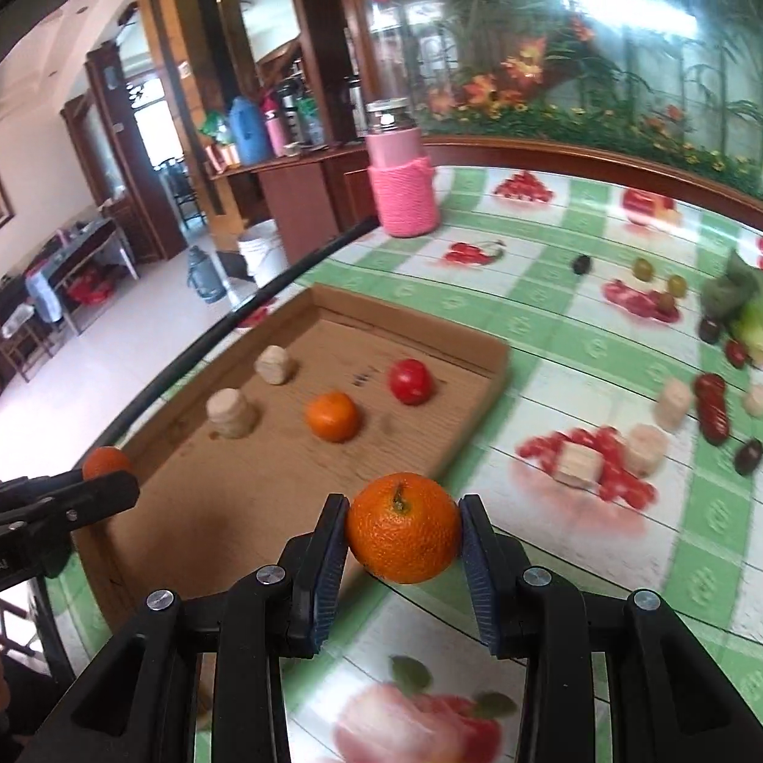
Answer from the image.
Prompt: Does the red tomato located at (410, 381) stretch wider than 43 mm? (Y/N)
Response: N

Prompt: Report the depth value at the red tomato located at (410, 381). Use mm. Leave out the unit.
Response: 244

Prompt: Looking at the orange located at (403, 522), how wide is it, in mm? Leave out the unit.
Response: 33

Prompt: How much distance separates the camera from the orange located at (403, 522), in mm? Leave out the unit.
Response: 99

